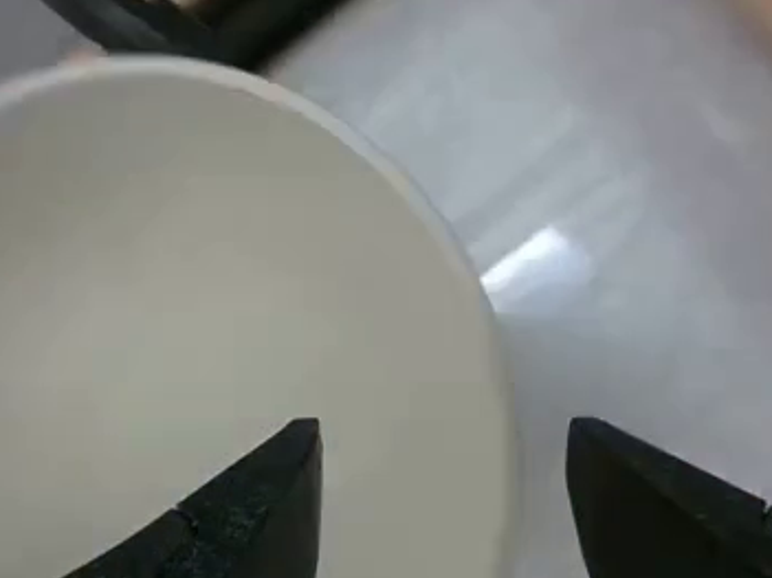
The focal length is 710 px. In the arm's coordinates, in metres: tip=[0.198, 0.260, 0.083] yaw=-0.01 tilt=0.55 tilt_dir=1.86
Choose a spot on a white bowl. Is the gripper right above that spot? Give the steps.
White bowl: pixel (111, 365)
Where the gripper would land: (465, 451)
Error right in the picture ≈ -0.084 m
Error up in the picture ≈ 0.021 m
Picture right, in the arm's axes = (cos(yaw), sin(yaw)) = (cos(-0.01), sin(-0.01)) = (1.000, -0.010)
Picture up, in the arm's axes = (-sin(yaw), cos(yaw)) = (0.010, 1.000)
Move = error right * picture right + error up * picture up = -0.084 * (1.000, -0.010) + 0.021 * (0.010, 1.000) = (-0.084, 0.022) m
Target = tip + move = (0.198, 0.260) + (-0.084, 0.022) = (0.114, 0.282) m
Length of the move = sqrt((-0.084)^2 + 0.022^2) = 0.087 m
Lined up (within 0.02 m)? 0.087 >= 0.02, so no
